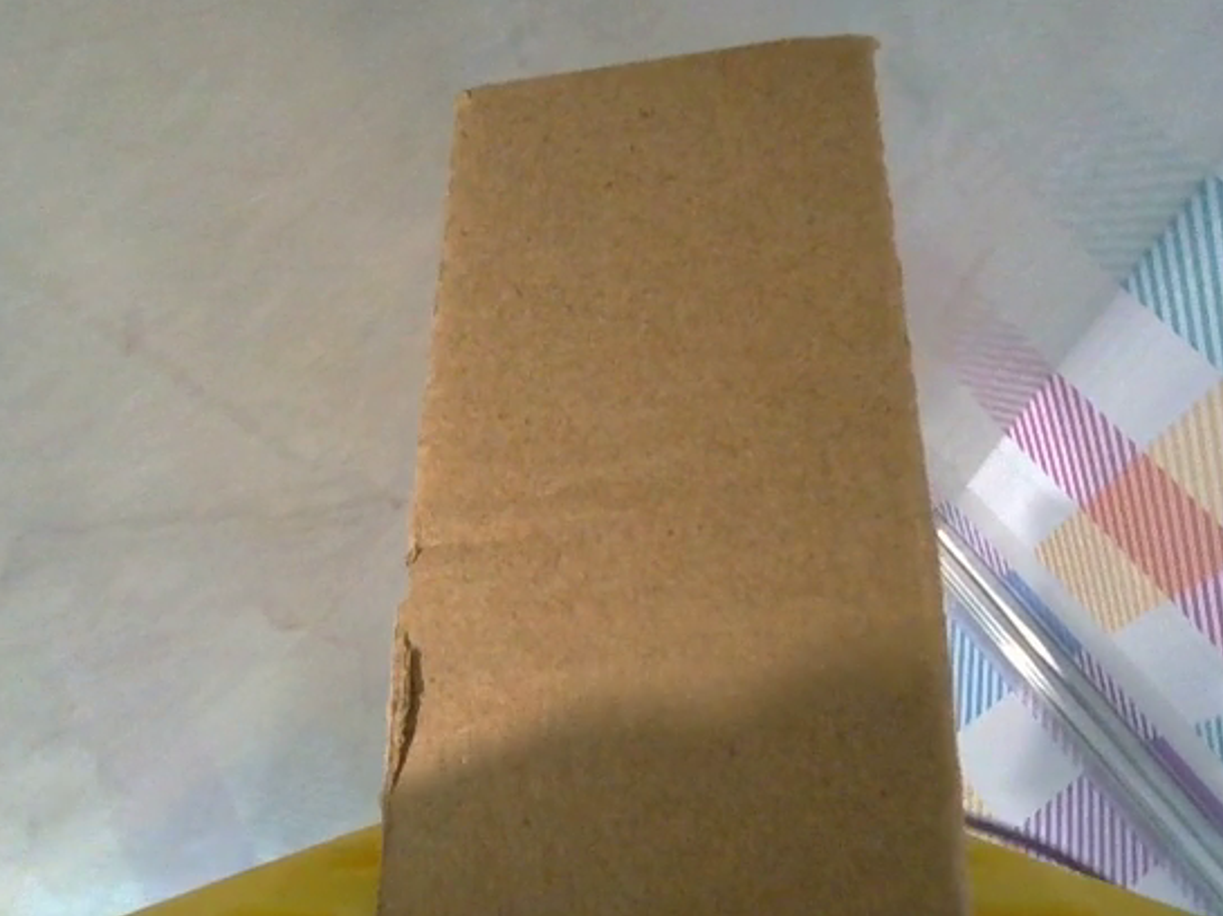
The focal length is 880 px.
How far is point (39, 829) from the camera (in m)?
0.263
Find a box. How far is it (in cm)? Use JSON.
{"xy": [674, 780], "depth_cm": 6.1}
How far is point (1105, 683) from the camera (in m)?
0.742
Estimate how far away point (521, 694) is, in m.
0.064
